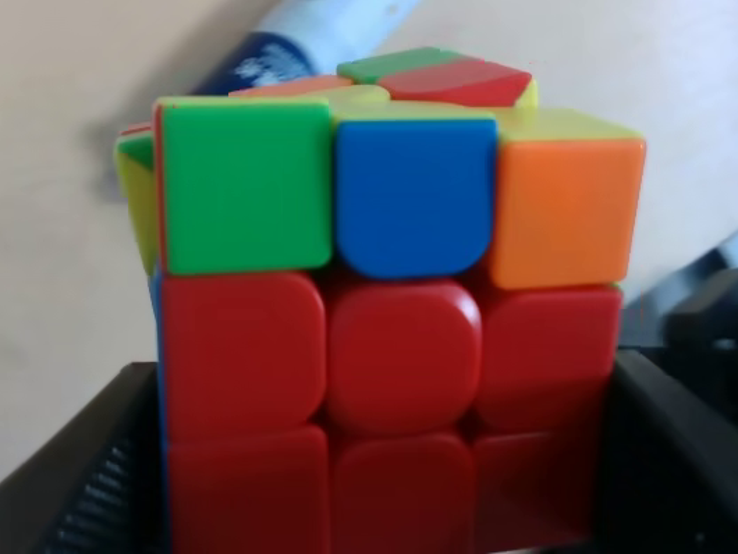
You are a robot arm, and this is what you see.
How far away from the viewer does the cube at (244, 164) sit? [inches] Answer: Approx. 3.1 inches
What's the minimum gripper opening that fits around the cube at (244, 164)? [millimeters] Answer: Approx. 16 millimeters
